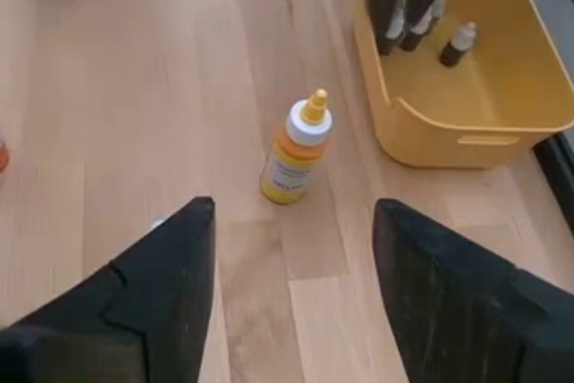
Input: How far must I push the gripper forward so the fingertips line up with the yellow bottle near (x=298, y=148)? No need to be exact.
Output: 0.22 m
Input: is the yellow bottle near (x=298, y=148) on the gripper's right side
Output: yes
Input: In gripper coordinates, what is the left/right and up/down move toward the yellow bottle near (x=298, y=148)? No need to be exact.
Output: right by 0.02 m, then down by 0.07 m
